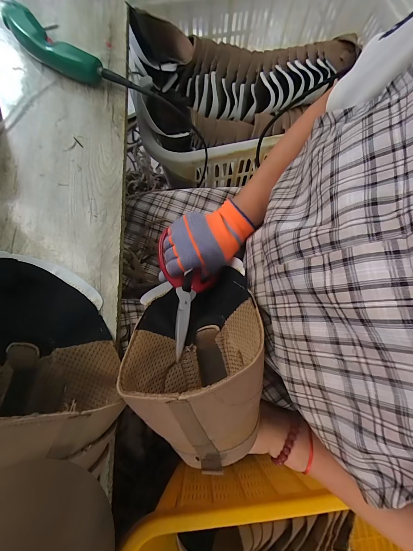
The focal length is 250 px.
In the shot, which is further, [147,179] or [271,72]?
[147,179]

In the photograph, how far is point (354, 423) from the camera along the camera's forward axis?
0.603 feet

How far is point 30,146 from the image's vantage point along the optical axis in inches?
16.27

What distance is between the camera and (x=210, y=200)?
44.0cm

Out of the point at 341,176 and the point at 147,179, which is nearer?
the point at 341,176

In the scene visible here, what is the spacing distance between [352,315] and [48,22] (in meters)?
0.746

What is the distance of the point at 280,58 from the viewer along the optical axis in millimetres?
814

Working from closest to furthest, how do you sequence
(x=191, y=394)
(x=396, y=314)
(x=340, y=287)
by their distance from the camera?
(x=396, y=314) → (x=340, y=287) → (x=191, y=394)

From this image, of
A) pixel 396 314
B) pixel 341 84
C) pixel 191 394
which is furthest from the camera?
pixel 341 84

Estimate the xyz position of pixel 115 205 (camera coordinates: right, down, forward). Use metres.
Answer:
(-0.138, -0.105, 0.386)

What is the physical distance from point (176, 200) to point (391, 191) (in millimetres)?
346

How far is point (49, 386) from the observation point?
10.99 inches

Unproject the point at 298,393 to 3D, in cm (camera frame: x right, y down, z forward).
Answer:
(8.3, 10.6, 22.7)

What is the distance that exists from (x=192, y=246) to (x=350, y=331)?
0.215 meters

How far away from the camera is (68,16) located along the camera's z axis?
1.604 ft

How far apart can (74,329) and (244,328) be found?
0.209 m

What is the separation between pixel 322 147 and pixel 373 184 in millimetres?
78

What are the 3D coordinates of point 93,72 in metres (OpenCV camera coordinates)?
(-0.194, -0.348, 0.440)

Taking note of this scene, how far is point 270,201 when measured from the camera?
0.922 ft

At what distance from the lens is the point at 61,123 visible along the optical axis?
0.431m

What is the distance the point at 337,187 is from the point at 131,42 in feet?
2.271

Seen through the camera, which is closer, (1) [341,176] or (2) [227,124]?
(1) [341,176]

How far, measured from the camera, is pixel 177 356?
12.98 inches
